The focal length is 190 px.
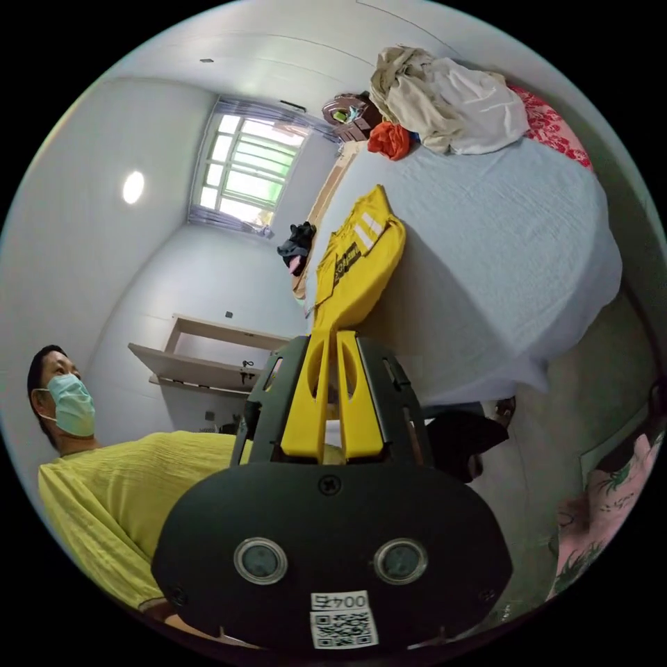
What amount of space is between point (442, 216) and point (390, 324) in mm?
346

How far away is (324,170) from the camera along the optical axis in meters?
3.776

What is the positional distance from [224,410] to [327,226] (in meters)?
2.862

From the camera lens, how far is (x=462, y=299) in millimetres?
356

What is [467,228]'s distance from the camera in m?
0.349

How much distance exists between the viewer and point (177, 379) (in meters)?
2.381

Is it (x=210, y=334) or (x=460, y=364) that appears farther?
(x=210, y=334)

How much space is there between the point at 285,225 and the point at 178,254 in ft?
10.005

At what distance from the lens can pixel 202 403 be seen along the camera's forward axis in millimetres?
2493

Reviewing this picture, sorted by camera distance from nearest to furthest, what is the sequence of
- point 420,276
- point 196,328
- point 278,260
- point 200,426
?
point 420,276 < point 200,426 < point 196,328 < point 278,260

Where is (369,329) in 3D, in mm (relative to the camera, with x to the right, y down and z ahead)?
(113, -32, 634)

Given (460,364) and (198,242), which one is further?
(198,242)

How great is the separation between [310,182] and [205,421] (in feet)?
18.550

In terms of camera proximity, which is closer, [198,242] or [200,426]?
[200,426]

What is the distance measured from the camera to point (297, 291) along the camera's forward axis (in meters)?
3.415

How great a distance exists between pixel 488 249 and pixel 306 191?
5.486 metres

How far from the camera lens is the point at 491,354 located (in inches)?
11.14

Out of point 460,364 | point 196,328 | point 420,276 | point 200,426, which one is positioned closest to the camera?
point 460,364

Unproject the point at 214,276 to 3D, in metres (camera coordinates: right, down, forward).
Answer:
(-2.761, -1.417, 3.789)

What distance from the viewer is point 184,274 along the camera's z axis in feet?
11.289

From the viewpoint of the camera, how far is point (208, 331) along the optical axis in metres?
3.304

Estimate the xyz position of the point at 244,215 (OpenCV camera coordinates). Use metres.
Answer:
(-2.690, -3.645, 4.662)

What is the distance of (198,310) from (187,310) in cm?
23.2
